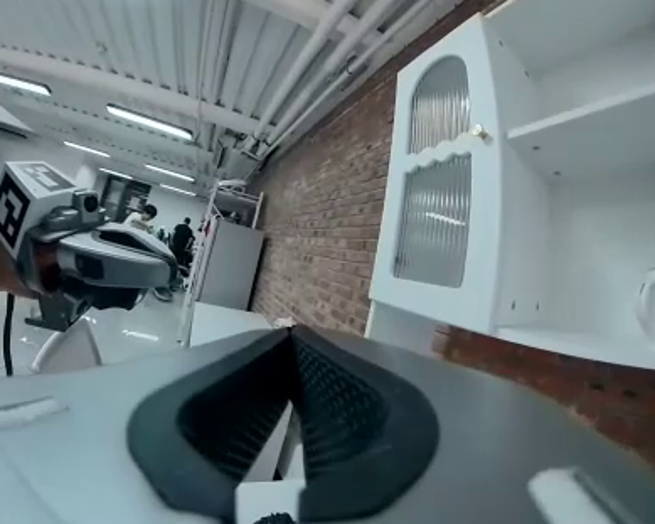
[INFO] deeper object, the spot at (452, 2) vs the spot at (465, 305): The spot at (452, 2)
[INFO] depth to the spot at (209, 302): 2.327 metres
[INFO] lens-to-spot at (516, 256) distance: 0.383 metres
[INFO] camera-to-spot at (214, 86) distance: 2.085 metres
[INFO] the spot at (435, 140) depth estimate: 0.492 metres
[INFO] the spot at (440, 112) depth from viewpoint: 0.483 metres
